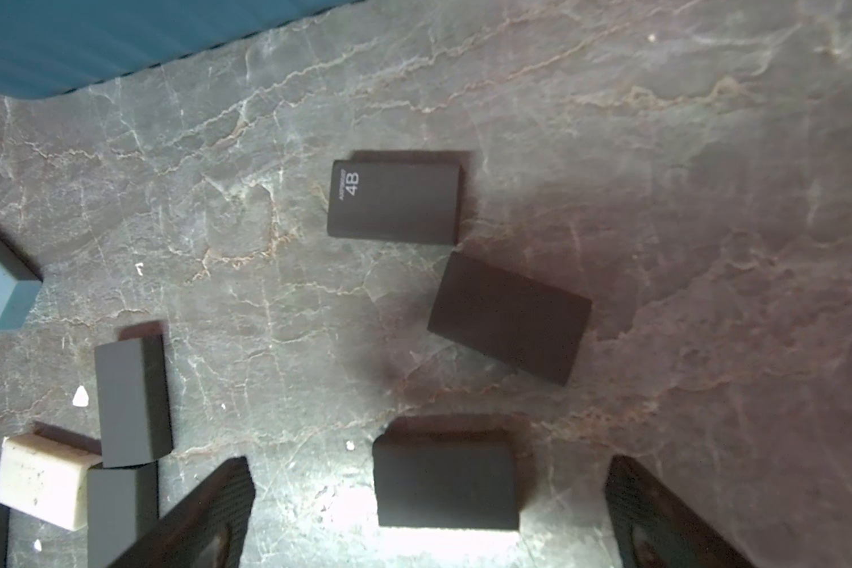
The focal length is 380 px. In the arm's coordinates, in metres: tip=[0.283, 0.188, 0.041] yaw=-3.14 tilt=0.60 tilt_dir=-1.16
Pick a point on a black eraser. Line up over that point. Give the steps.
Black eraser: pixel (444, 480)
Going straight down, the gripper lands at: (450, 449)
Error right in the picture ≈ -0.002 m
Error up in the picture ≈ -0.008 m
Picture right, in the arm's axes = (cos(yaw), sin(yaw)) = (cos(-3.14), sin(-3.14)) = (-1.000, -0.002)
Picture up, in the arm's axes = (-sin(yaw), cos(yaw)) = (0.002, -1.000)
Move = error right × picture right + error up × picture up = -0.002 × (-1.000, -0.002) + (-0.008) × (0.002, -1.000) = (0.002, 0.008) m
Target = tip + move = (0.283, 0.188) + (0.002, 0.008) = (0.285, 0.196) m
Distance to move = √(0.002² + 0.008²) = 0.008 m
Already lined up (within 0.02 m)? 0.008 < 0.02, so yes
